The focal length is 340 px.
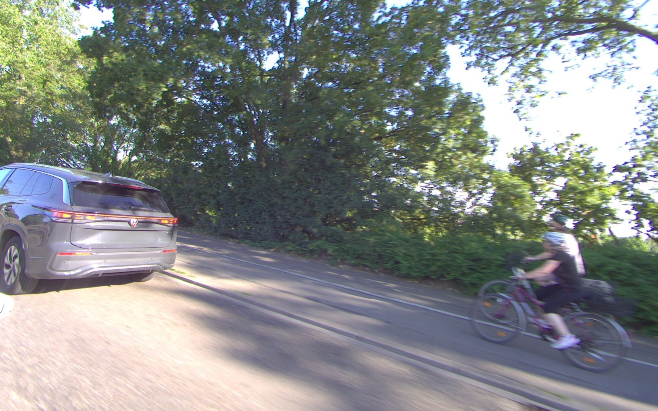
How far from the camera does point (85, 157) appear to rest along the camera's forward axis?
67.6 feet

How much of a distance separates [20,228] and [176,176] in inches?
381

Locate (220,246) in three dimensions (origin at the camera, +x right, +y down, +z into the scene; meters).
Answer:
(-3.37, 0.92, 10.31)

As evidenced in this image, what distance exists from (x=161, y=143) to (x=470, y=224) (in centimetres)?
1250

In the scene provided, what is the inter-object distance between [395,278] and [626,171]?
1128 centimetres

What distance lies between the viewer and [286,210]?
33.6 feet

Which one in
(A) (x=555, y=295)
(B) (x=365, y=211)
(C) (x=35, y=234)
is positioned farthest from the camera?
(B) (x=365, y=211)

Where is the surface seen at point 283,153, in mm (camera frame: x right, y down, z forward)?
(-1447, -1797, 10319)

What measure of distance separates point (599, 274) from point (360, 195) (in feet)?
18.3

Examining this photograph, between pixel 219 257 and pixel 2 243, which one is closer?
pixel 2 243

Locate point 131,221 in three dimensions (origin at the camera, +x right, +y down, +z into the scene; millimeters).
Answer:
(-2307, 74, 3925)

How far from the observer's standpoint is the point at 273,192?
34.9 ft

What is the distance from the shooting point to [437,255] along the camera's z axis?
809 cm

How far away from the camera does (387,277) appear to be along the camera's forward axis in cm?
848

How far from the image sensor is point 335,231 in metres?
9.41

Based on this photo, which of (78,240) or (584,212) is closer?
(78,240)

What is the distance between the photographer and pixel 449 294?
24.1ft

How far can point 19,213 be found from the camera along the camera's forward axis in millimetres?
4227

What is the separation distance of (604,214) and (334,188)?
28.9ft

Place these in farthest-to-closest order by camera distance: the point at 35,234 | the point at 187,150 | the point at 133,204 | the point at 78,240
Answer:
the point at 187,150
the point at 133,204
the point at 35,234
the point at 78,240

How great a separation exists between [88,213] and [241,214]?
7554 millimetres

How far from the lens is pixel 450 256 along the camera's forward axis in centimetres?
798

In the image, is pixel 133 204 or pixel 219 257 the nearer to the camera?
pixel 133 204
